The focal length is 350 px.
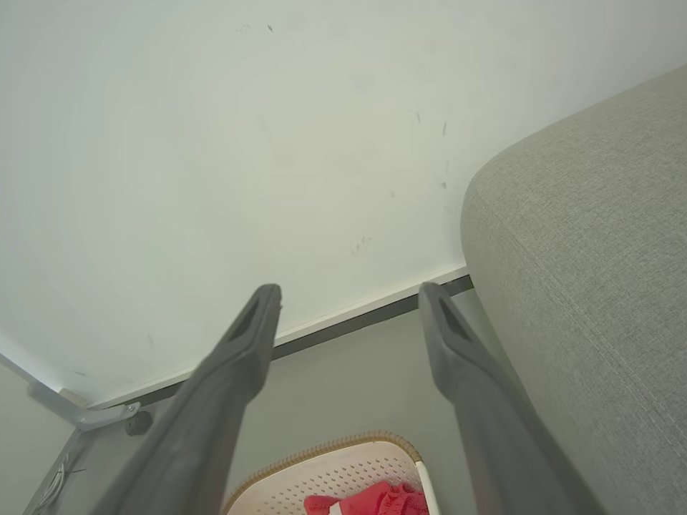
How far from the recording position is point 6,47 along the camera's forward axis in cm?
52.4

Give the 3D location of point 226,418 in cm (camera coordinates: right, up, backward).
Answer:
(-2.6, -3.5, -7.4)

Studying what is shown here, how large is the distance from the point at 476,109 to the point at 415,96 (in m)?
0.098

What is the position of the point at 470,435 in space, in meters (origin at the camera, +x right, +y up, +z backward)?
(0.026, -0.037, -0.067)

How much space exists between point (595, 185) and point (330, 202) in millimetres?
424

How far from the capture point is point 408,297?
735 millimetres

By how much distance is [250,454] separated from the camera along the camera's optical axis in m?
0.676

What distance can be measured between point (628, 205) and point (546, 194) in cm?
7.9

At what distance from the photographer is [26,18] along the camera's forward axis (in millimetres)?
504

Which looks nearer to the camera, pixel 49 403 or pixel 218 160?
pixel 218 160

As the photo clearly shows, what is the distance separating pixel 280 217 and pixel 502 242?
0.419 meters

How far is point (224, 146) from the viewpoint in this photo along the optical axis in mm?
596

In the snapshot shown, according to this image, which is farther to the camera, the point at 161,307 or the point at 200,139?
the point at 161,307

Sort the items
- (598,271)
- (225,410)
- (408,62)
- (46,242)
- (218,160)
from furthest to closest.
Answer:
(46,242)
(218,160)
(408,62)
(598,271)
(225,410)

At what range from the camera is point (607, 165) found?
11.87 inches

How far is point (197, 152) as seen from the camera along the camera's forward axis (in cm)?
60.4

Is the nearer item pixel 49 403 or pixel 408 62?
pixel 408 62

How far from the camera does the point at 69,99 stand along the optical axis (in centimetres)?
56.6

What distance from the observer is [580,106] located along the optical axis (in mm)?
535

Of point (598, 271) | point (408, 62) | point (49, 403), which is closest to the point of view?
point (598, 271)

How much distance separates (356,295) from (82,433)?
845 millimetres

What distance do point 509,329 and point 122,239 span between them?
0.705 metres

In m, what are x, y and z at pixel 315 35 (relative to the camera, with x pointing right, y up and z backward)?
(-0.039, 0.312, -0.511)
